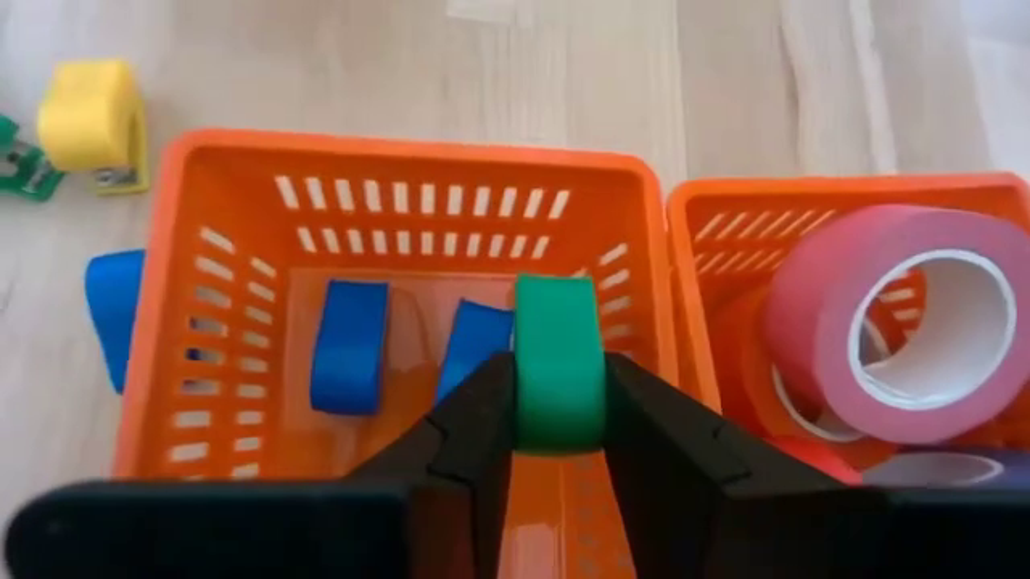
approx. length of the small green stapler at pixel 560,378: 1.5 inches
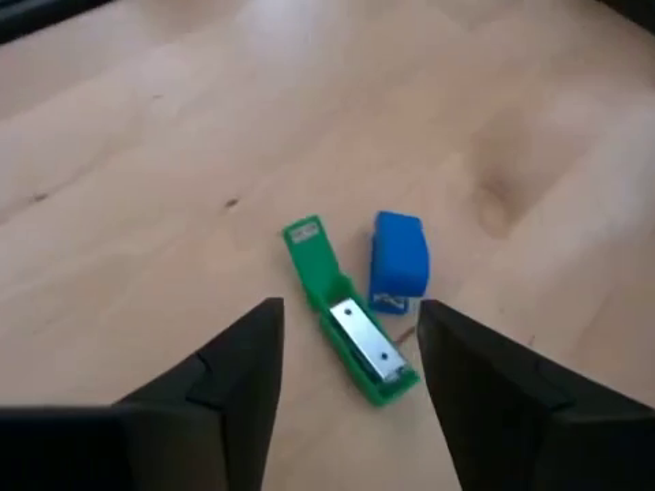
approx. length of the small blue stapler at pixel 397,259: 1.5 inches
